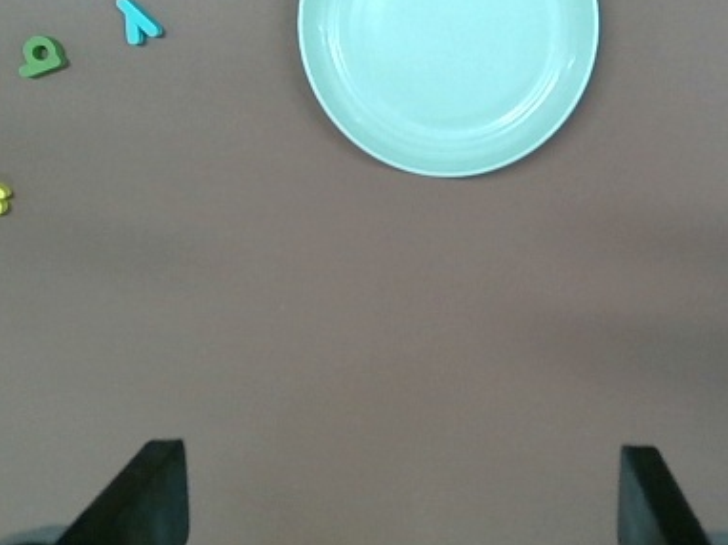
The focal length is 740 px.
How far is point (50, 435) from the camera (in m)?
0.60
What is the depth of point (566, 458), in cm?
58.6
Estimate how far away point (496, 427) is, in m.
0.58
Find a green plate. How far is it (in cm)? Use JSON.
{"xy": [448, 21], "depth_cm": 50.5}
